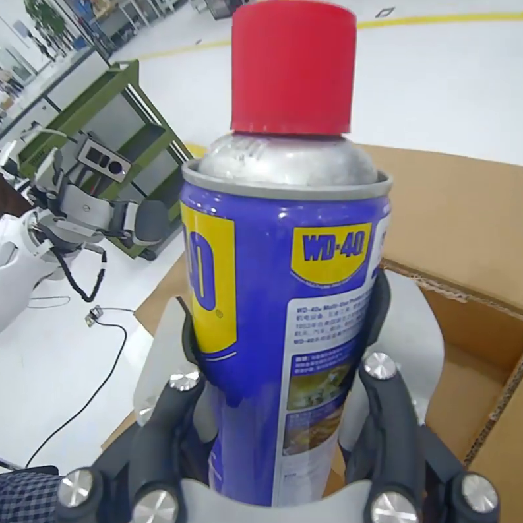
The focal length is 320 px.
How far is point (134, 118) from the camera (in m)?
1.615
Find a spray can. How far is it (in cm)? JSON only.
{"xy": [286, 210], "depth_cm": 7.0}
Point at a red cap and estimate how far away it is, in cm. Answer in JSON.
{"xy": [291, 49], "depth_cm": 6.5}
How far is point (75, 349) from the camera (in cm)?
179.2
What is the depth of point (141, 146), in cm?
157.4
